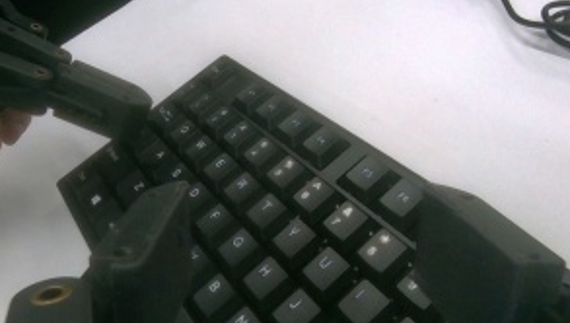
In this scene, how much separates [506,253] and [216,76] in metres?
0.205

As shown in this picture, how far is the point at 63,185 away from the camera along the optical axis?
23.2 cm

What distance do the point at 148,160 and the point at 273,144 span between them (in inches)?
2.72

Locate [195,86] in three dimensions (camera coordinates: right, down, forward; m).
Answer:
(-0.054, -0.044, 0.253)

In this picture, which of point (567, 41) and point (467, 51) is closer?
point (567, 41)

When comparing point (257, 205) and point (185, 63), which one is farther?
point (185, 63)

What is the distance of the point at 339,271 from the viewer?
153mm

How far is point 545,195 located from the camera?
17.7 centimetres

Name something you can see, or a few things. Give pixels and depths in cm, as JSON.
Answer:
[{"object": "black keyboard", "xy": [263, 133], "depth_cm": 21.4}]

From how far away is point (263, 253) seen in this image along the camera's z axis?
0.168 metres

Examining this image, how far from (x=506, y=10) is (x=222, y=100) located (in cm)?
17.4

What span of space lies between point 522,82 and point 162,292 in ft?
0.691

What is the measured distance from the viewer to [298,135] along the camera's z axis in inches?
7.97

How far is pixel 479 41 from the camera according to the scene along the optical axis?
0.805 ft

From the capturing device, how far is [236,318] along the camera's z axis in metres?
0.152

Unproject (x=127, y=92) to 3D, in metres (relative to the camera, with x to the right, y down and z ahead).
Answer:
(-0.078, -0.034, 0.206)

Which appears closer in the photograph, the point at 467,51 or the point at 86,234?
the point at 86,234

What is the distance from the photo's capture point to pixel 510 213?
17.6 centimetres
